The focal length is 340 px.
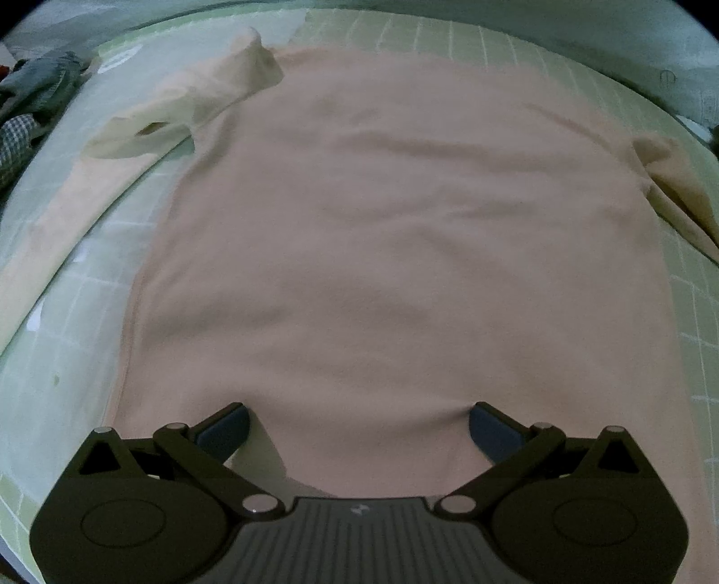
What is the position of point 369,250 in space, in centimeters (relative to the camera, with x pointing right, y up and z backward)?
(0.2, 3.7, -16.7)

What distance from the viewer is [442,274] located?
0.162m

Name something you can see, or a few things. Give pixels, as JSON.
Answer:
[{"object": "green gridded mat", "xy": [516, 40]}]

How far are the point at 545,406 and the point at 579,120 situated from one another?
0.883 feet

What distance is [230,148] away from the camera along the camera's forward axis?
19.7 cm

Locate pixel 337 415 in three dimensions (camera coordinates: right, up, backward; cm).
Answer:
(-1.2, -4.0, -14.0)

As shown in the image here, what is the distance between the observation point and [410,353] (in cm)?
14.9

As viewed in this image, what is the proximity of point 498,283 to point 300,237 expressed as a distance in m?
0.105

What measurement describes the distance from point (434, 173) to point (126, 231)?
0.679 ft

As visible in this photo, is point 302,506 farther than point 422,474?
No

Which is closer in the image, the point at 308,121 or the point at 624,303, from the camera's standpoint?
the point at 624,303

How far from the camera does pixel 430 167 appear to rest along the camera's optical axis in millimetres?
187

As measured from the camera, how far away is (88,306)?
162 mm

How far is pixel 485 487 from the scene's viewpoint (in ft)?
0.213

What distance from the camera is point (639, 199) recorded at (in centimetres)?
19.2

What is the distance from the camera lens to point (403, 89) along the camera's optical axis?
21.9 cm

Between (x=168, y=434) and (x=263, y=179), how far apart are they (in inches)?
6.26

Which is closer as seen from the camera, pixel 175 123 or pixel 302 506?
pixel 302 506
